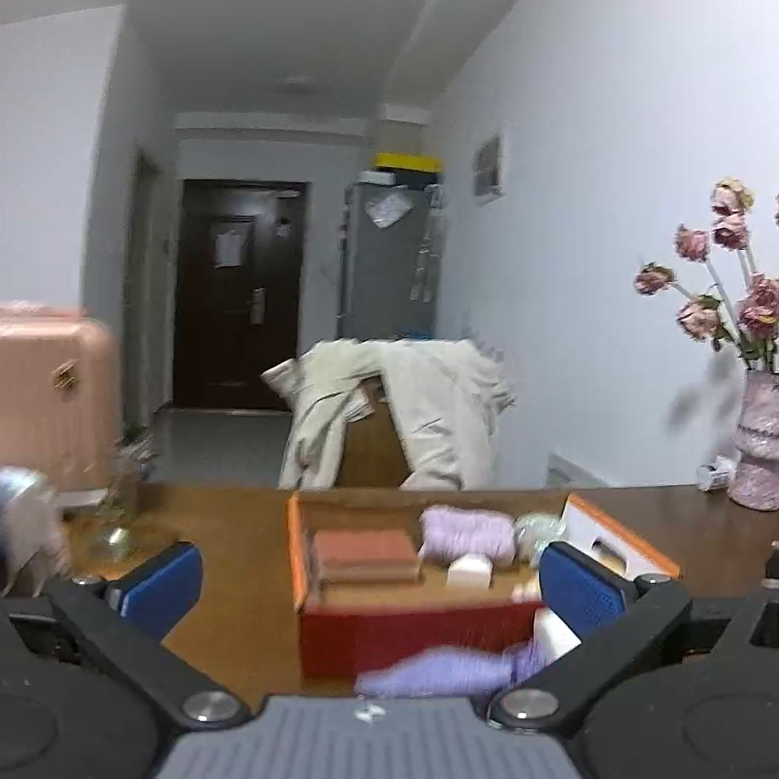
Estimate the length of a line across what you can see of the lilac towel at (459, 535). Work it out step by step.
True span ≈ 9.5 cm
Endpoints: (423, 534), (513, 537)
Span in pixels = √((513 − 423)² + (537 − 534)²) = 90 px
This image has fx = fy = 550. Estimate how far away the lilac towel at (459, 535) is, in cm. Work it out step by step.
Depth = focal length × true span ÷ span in pixels = 550 × 9.5 ÷ 90 = 58.1 cm
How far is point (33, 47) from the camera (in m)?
2.082
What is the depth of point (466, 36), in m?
2.400
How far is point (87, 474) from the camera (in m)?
0.558
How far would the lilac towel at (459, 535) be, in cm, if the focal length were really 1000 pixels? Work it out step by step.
Depth = focal length × true span ÷ span in pixels = 1000 × 9.5 ÷ 90 = 105.6 cm
